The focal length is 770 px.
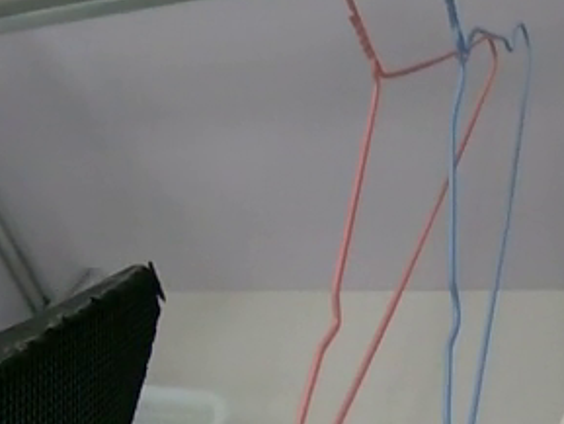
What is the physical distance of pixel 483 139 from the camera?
794mm

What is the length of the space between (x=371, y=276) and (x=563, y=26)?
1.323 feet

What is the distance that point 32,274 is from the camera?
1210mm

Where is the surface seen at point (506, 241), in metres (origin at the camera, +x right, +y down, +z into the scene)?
(0.257, 0.034, 0.854)

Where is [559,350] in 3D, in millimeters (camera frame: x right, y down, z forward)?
(292, 147, 782)

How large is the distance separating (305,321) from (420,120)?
0.998 feet

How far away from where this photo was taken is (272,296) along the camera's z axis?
40.63 inches

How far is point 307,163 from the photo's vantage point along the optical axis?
89.9 cm

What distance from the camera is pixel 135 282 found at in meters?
0.143

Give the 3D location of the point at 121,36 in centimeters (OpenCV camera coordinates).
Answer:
(-17.9, -20.1, 89.9)

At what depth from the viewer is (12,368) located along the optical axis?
0.331 feet

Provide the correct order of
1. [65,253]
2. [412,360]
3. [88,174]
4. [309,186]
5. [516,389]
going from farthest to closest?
[65,253]
[88,174]
[309,186]
[412,360]
[516,389]

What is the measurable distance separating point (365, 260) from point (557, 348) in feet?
0.861

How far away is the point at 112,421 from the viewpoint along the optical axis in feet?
0.433

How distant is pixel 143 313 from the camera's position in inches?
5.79

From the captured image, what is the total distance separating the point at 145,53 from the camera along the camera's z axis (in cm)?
90.0

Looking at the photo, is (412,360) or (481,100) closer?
(481,100)

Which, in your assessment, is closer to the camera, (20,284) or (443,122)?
(443,122)

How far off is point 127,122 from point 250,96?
17.9cm

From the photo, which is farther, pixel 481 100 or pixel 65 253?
pixel 65 253

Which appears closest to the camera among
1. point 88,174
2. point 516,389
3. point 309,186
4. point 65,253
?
point 516,389

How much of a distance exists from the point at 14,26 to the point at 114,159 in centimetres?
47.9

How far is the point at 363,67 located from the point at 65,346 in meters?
0.716
